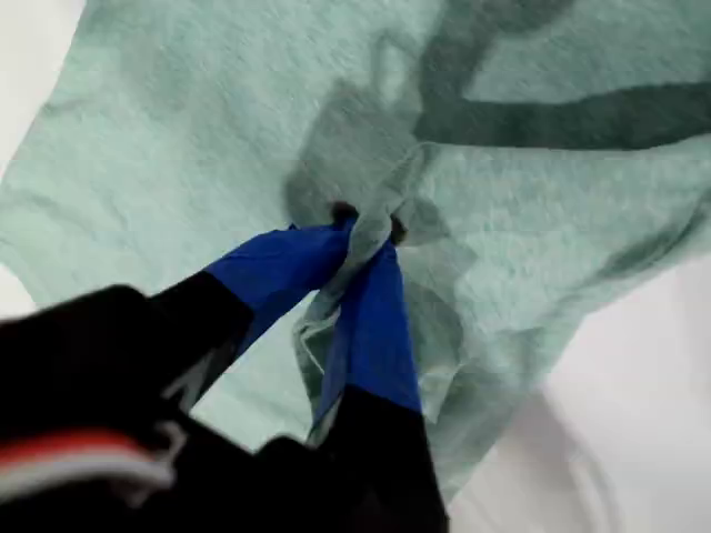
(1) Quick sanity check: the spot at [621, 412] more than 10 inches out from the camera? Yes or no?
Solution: no
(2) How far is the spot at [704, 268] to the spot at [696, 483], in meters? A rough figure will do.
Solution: roughly 0.08 meters
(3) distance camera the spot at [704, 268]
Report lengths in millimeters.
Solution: roughly 169 millimeters
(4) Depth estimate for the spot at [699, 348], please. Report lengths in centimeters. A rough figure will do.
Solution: roughly 18 centimeters
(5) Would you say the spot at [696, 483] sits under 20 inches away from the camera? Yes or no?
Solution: yes
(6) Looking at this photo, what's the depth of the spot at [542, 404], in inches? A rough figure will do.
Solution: roughly 8 inches
